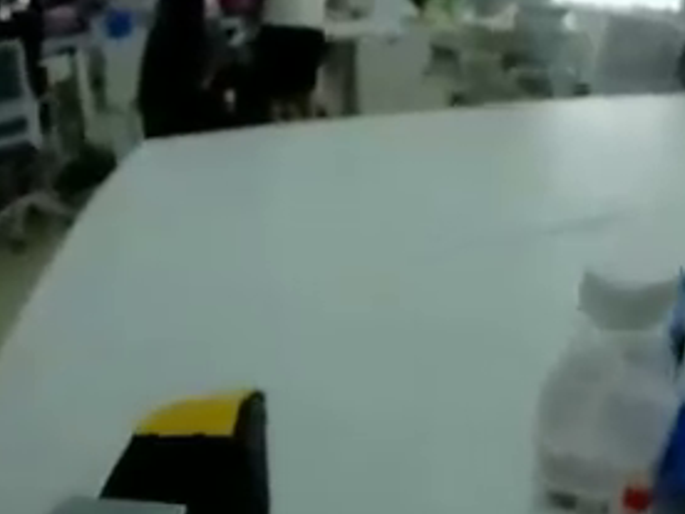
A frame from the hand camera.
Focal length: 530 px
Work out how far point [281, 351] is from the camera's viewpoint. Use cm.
41.9 centimetres
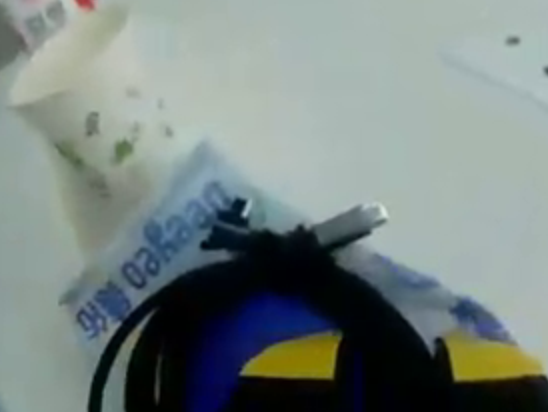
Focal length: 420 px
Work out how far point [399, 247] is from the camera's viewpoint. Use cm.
15.2 centimetres
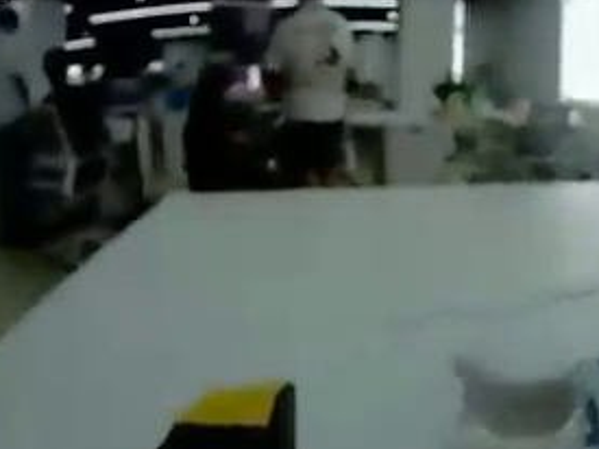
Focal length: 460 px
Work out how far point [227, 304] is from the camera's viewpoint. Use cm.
52.9 centimetres
